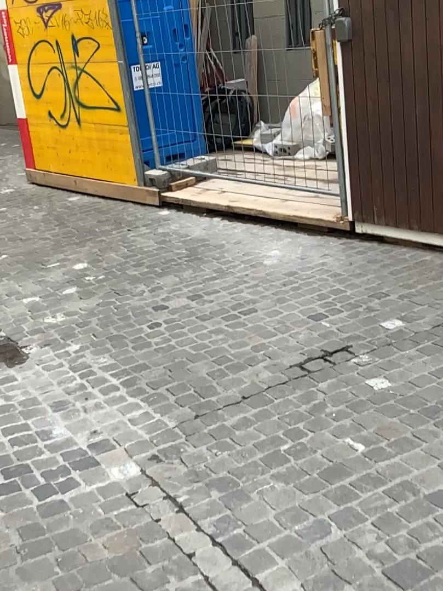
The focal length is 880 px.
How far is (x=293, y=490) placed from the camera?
2.84 metres

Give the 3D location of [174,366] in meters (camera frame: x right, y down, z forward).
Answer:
(-0.21, 0.32, 3.88)

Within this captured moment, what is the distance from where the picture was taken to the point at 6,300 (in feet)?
16.3

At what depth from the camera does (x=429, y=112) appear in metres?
4.70

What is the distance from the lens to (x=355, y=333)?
13.1 feet

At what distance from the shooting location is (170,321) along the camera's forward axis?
4396mm

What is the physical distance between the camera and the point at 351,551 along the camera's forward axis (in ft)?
8.25

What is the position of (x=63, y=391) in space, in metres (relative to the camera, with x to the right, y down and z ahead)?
(-0.67, 0.41, 3.75)

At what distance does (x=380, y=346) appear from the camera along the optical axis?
12.6 ft

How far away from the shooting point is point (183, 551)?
2.60m

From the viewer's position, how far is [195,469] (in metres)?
3.04

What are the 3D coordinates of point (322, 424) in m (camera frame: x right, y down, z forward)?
(0.37, 0.48, 3.24)
